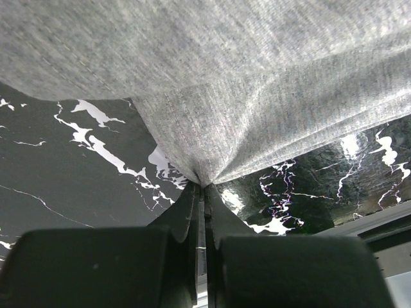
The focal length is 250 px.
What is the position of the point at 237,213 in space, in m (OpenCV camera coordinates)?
(0.012, 0.022, 0.095)

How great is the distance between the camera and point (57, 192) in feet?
0.477

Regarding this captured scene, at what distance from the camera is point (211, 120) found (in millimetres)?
115

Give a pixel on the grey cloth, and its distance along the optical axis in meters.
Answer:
(212,141), 0.122 meters

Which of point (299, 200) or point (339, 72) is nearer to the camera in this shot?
point (339, 72)

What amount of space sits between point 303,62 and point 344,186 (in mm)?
109

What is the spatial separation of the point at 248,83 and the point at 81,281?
95 mm

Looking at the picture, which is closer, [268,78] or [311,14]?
[311,14]

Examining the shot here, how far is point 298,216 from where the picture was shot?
0.621 ft

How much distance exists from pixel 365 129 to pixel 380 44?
5.1cm

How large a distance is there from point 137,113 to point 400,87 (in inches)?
4.74

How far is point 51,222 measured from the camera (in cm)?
16.5

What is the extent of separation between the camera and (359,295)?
1.13 inches

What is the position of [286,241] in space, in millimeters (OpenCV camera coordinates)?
(11, 12, 35)

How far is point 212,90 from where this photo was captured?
0.345ft

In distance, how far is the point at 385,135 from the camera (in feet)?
0.452

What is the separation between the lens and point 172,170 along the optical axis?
5.57 inches

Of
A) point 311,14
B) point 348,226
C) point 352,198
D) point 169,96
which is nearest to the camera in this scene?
point 311,14
